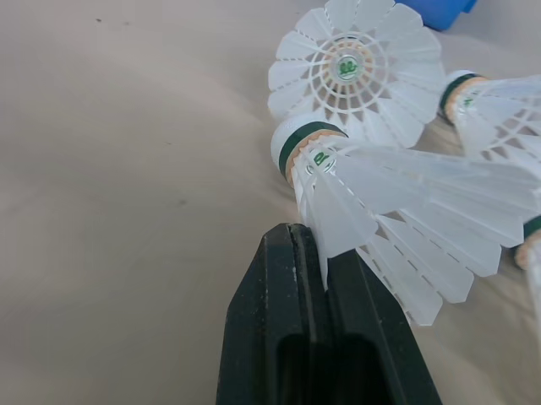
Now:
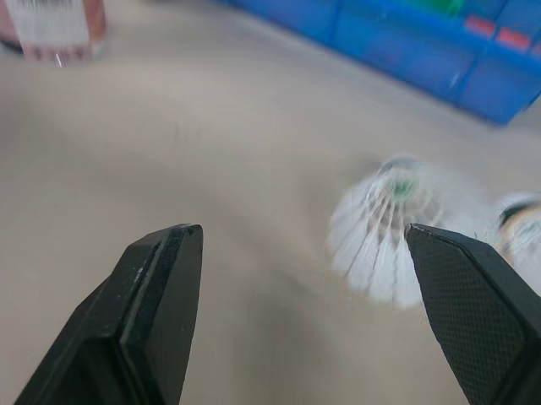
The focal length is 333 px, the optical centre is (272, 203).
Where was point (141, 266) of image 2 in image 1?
on the gripper
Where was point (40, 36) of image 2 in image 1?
out of view
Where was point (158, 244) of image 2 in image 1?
on the gripper
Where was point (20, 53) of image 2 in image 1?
out of view
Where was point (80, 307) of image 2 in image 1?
on the gripper
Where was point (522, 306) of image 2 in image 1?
on the gripper
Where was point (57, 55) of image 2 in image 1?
out of view
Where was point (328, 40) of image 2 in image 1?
out of view
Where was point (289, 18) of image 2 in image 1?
out of view
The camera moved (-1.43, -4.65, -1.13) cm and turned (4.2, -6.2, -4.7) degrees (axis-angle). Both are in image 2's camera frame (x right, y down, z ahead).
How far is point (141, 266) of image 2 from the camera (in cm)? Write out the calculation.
In image 1: it moves with the camera, so can't triangulate
Estimated depth ≈ 6.7 cm
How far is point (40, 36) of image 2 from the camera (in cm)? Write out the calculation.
In image 1: out of view, so can't triangulate
Estimated depth ≈ 20.8 cm
